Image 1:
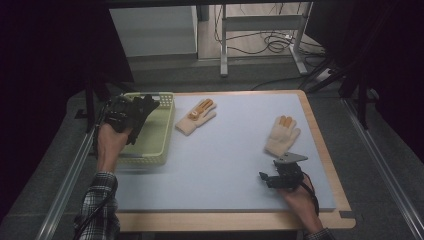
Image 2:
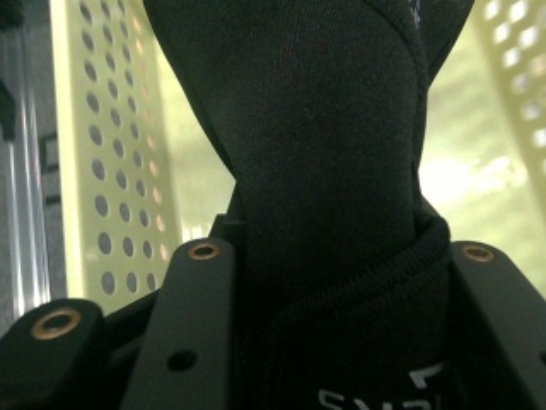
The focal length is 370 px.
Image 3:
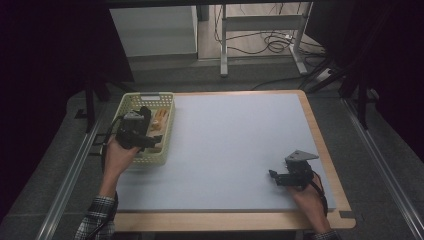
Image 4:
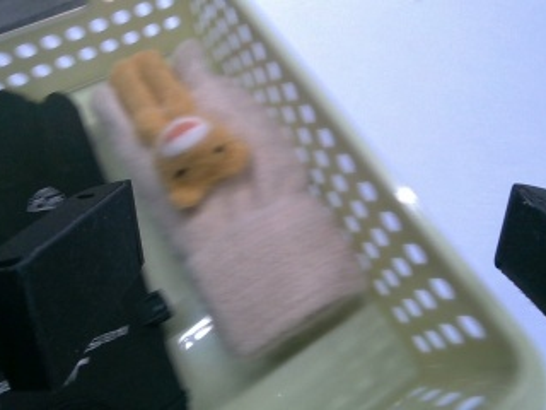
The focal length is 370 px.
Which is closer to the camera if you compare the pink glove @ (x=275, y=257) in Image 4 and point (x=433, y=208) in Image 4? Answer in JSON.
{"estimate": "pink glove @ (x=275, y=257) in Image 4"}

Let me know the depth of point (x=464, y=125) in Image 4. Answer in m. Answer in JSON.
{"estimate_m": 0.243}

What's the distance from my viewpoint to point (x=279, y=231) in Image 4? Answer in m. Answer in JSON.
{"estimate_m": 0.178}

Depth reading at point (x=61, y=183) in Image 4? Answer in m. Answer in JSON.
{"estimate_m": 0.195}

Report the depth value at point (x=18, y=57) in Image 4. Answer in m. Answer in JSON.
{"estimate_m": 0.231}

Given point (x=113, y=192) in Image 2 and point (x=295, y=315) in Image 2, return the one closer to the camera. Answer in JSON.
{"estimate": "point (x=295, y=315) in Image 2"}

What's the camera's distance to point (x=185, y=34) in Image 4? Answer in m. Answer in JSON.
{"estimate_m": 0.262}

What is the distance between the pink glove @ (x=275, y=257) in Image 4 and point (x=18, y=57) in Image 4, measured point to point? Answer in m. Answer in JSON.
{"estimate_m": 0.200}

